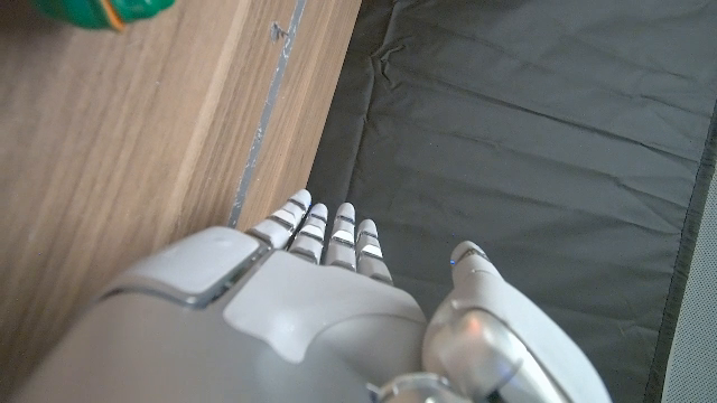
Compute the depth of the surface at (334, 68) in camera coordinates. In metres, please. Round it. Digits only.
0.46
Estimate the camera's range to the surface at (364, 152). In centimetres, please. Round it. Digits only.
50
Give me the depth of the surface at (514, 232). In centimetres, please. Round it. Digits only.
51
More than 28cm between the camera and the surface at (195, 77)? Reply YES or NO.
NO
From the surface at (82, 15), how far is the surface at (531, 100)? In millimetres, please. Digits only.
639
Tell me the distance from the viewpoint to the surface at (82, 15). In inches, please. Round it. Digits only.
2
